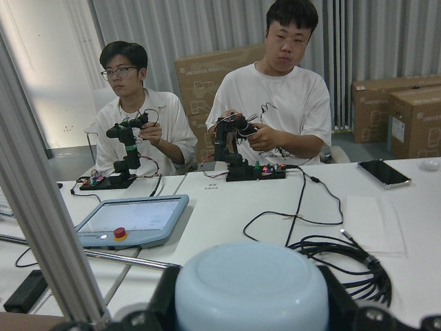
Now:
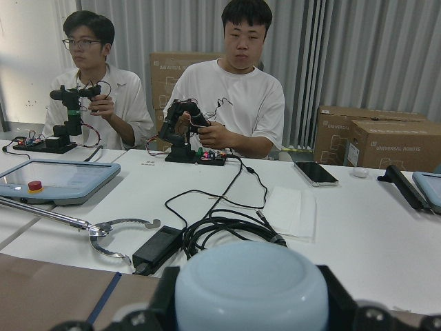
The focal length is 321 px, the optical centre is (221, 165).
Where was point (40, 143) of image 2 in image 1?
[104, 180]
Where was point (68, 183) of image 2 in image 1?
[147, 224]
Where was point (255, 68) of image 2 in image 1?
[294, 67]
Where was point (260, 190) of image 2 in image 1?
[333, 202]
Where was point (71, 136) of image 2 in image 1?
[131, 170]
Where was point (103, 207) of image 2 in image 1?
[185, 244]
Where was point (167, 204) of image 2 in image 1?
[245, 232]
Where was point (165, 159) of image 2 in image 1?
[226, 180]
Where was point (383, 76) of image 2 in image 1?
[417, 40]
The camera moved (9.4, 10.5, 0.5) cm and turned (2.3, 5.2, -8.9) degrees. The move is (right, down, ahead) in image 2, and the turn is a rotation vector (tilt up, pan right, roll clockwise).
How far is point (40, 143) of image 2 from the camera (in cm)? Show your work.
Same point in image 1: (104, 180)
Lens distortion: small
Without the rotation = (104, 180) rotated by (-2.3, -5.2, 8.9) degrees = (68, 172)
Parallax in y = 172 - 143 = 29 px
Pixels from centre = 172 - 165 = 7 px
Depth = (focal length * move down - pixels from centre * move ahead) / parallax = (321 * 10.5 - 7 * 0.5) / 29 = (3370.5 - 3.5) / 29 = 3367 / 29 = 116.1 cm
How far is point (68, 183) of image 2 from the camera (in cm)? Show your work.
Same point in image 1: (147, 224)
Lens distortion: small
Without the rotation = (147, 224) rotated by (-2.3, -5.2, 8.9) degrees = (105, 224)
Parallax in y = 224 - 183 = 41 px
Pixels from centre = 224 - 165 = 59 px
Depth = (focal length * move down - pixels from centre * move ahead) / parallax = (321 * 10.5 - 59 * 0.5) / 41 = (3370.5 - 29.5) / 41 = 3341 / 41 = 81.5 cm
